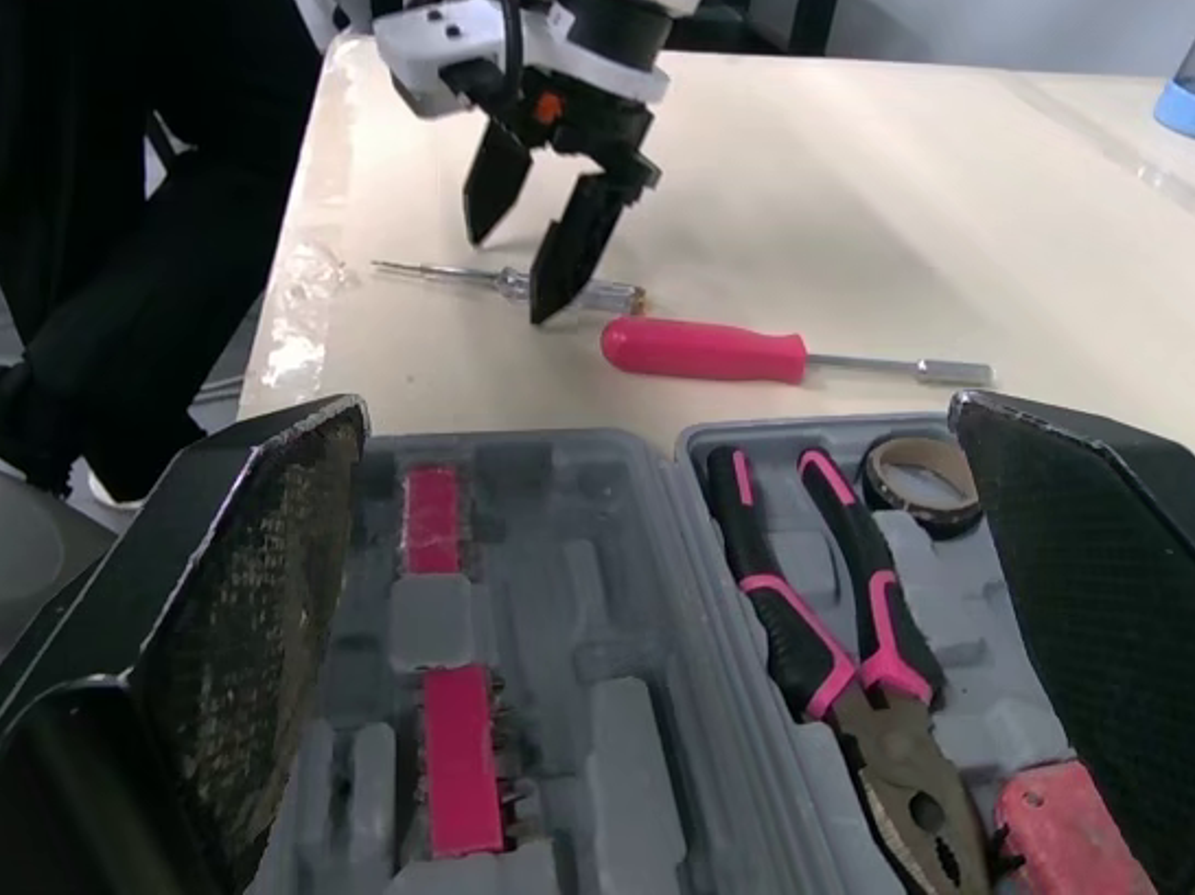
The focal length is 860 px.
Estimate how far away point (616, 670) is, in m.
0.238
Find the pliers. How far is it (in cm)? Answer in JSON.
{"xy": [920, 812], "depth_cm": 20.8}
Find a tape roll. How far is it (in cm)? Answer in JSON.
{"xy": [944, 517], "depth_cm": 28.5}
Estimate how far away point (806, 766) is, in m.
0.215
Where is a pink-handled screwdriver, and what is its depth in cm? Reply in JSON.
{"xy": [637, 346], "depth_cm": 35.0}
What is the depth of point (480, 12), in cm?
32.9
